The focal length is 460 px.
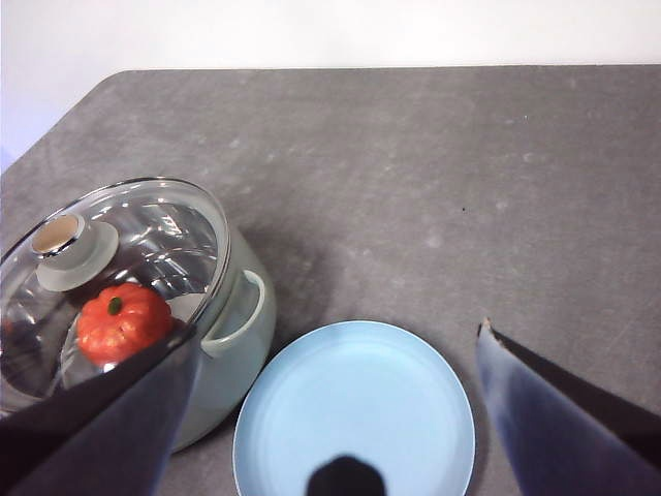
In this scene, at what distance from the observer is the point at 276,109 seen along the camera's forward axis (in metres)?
0.748

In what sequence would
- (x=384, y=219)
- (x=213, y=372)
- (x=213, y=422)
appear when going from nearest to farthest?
(x=213, y=372), (x=213, y=422), (x=384, y=219)

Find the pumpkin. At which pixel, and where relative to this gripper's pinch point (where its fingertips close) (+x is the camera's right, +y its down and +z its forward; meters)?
[125, 320], offset (-0.183, 0.038, 0.267)

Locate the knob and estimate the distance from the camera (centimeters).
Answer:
[74,251], 35.3 centimeters

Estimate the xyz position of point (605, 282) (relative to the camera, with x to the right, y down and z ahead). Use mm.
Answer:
(248, 34, 435)

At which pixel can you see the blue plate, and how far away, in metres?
(351,403), 0.416 metres

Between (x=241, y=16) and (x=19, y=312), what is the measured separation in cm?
58.2

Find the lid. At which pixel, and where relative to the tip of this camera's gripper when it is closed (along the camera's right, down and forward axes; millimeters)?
[155, 222], offset (-184, -50, 335)

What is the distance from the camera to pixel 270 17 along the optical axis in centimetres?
76.2

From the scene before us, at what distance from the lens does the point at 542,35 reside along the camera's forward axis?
0.637 m

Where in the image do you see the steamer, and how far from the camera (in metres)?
[233, 350], 0.375 metres

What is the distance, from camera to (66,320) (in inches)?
18.56

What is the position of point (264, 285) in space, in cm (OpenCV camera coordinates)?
(-5.9, 3.1, 37.0)

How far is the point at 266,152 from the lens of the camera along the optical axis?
68.1 centimetres

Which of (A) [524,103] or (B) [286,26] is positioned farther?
(B) [286,26]

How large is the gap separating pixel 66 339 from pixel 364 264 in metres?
0.312

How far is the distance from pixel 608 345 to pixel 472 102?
0.377 m

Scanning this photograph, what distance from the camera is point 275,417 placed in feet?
1.381

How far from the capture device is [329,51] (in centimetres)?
77.3

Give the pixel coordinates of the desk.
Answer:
[414,175]

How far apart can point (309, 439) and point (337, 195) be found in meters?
0.299

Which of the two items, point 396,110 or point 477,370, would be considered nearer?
point 477,370

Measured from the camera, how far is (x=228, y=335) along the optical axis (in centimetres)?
36.9
